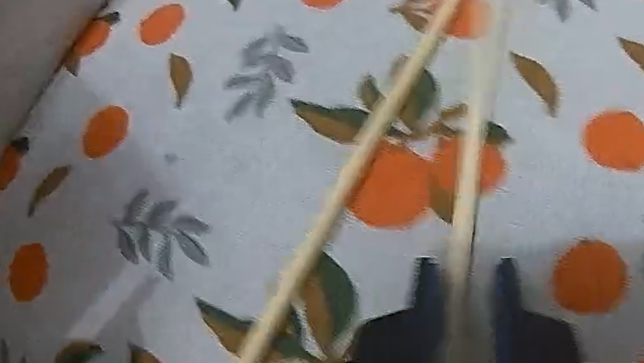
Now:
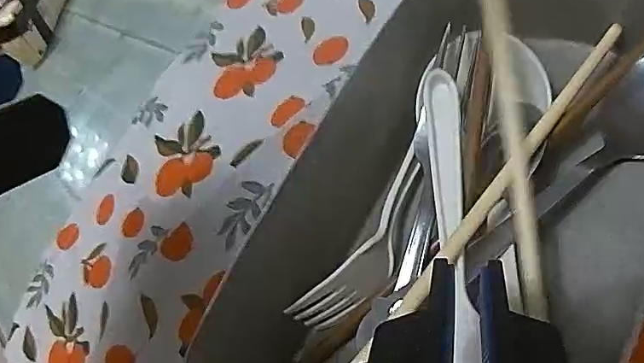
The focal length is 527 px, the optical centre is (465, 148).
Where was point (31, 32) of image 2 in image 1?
out of view
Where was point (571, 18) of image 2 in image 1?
out of view
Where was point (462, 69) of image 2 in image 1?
out of view
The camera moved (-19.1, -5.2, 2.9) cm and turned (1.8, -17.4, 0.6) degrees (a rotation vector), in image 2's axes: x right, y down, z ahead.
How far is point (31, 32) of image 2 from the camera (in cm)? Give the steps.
In image 1: out of view, so can't triangulate
Depth ≈ 42.5 cm
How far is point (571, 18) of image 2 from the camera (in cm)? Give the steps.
In image 1: out of view, so can't triangulate
Depth ≈ 21.4 cm
